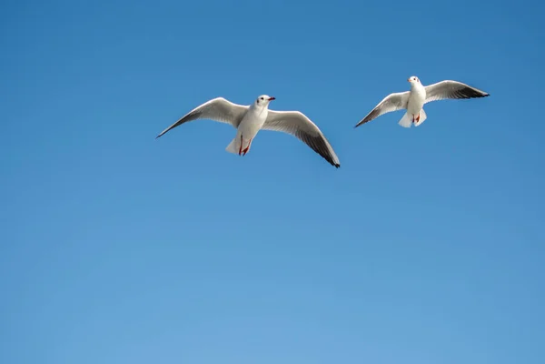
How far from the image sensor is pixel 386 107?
14.8 metres

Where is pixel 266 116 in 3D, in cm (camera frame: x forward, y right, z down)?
(1321, -11, -125)

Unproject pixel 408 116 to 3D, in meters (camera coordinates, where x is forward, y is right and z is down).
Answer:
(14.65, 2.90, -1.40)

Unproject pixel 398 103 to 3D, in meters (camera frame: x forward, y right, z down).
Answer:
(14.77, 2.70, -1.69)

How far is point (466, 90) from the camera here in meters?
15.0

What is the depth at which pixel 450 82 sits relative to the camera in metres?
14.7

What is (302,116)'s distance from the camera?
13305 mm

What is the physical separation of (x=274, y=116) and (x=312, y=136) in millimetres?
880

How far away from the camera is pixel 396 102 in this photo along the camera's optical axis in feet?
48.4

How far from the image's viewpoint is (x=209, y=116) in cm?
1305

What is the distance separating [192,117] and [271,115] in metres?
1.57

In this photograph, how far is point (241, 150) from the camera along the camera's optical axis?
1297cm

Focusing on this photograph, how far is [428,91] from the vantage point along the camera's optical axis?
14805 millimetres

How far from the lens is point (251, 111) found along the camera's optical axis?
12.8 meters
